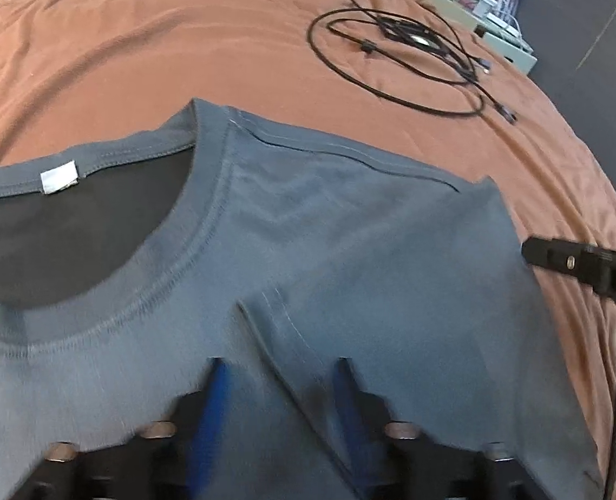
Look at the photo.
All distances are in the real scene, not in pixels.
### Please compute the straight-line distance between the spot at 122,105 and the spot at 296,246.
About 15.1cm

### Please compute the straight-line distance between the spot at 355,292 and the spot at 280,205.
About 5.6cm

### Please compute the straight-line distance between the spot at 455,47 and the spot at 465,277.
About 38.1cm

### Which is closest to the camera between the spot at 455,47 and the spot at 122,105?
The spot at 122,105

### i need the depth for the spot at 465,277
About 17.2cm

